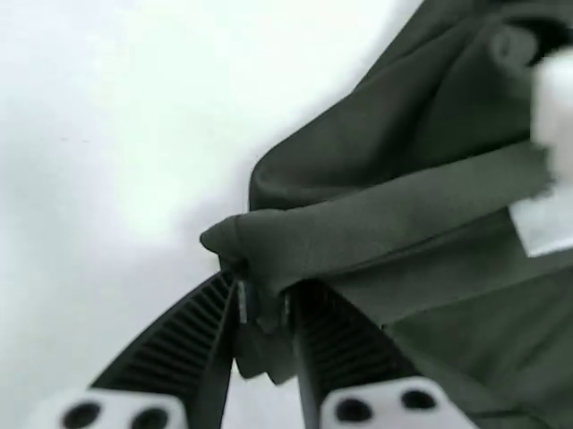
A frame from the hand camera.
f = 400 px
[INFO] real distance the spot at pixel [404, 72] to the spot at pixel [224, 227]: 0.075 m
[INFO] depth to the spot at pixel [356, 175]: 0.135 m
[INFO] less depth (the spot at pixel [395, 21] vs the spot at pixel [200, 221]): the spot at pixel [395, 21]
[INFO] further back: the spot at pixel [404, 72] or the spot at pixel [453, 340]: the spot at pixel [453, 340]
[INFO] the spot at pixel [542, 264] depth: 0.137 m
